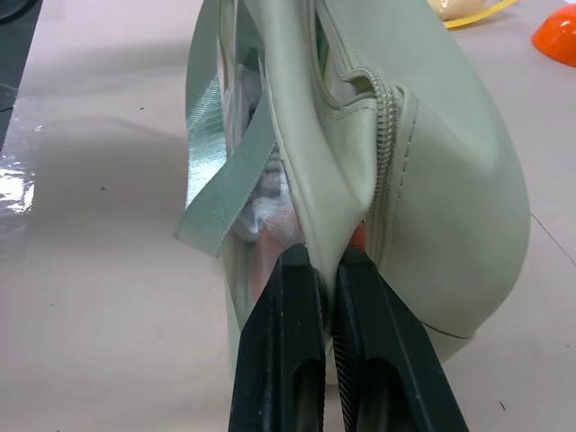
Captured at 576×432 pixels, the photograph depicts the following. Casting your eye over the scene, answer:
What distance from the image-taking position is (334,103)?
0.311 ft

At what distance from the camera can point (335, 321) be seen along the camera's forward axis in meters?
0.075

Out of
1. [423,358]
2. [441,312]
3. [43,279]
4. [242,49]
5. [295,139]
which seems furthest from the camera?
[43,279]

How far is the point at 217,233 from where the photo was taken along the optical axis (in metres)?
0.147

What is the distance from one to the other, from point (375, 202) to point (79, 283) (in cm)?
19.2

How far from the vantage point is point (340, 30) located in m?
0.099

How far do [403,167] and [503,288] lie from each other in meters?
0.050

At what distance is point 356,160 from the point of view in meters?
0.087

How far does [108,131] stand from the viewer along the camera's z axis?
29.9 cm

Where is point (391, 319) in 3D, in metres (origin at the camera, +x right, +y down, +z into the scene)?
(0.020, 0.019, 0.066)

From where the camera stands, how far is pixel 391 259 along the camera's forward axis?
102 millimetres

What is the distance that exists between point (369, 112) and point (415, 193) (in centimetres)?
2.4

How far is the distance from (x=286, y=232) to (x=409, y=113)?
0.052 metres

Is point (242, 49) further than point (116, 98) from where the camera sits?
No

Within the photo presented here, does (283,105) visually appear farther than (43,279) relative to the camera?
No

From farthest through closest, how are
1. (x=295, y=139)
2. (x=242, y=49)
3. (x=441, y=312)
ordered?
(x=242, y=49) > (x=441, y=312) > (x=295, y=139)

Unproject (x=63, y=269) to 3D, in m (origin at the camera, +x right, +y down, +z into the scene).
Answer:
(-0.135, 0.033, 0.216)

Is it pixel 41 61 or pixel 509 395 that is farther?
pixel 41 61

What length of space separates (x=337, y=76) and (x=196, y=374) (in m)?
0.159

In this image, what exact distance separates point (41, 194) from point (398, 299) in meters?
0.269

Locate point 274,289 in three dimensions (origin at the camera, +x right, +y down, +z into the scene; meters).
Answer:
(-0.002, 0.015, 0.072)

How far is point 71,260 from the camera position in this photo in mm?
220

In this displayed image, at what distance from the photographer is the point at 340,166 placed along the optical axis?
9.0 centimetres
